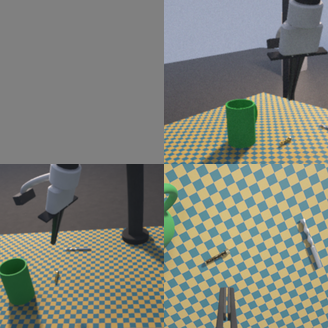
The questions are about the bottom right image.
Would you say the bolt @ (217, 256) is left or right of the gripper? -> left
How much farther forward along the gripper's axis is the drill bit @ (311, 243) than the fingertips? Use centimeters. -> around 10.9cm
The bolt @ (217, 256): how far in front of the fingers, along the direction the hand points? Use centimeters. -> around 9.8cm
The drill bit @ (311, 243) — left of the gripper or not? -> no
